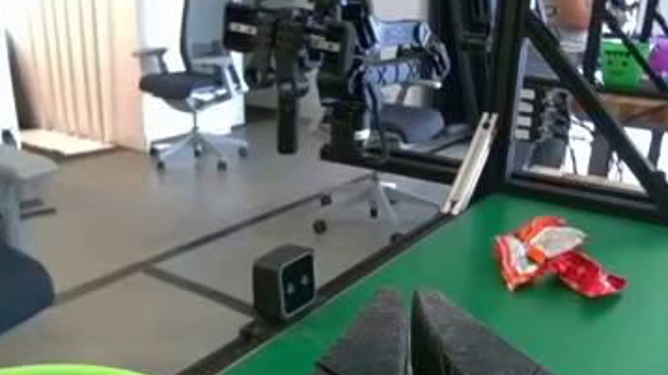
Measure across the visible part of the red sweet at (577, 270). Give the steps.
True size ≈ 6.2 cm
Edges: (556, 257), (615, 294)
Size in the image = √((615 − 556)² + (294 − 257)²) = 70 px
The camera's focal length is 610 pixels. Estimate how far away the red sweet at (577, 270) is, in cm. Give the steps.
Distance from the camera = focal length × true size / size in the image = 610 × 6.2 / 70 = 54.0 cm
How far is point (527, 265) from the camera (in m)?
0.565
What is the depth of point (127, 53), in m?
4.252
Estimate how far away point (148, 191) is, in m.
3.536
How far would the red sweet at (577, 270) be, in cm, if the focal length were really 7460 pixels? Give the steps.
Distance from the camera = focal length × true size / size in the image = 7460 × 6.2 / 70 = 660.7 cm
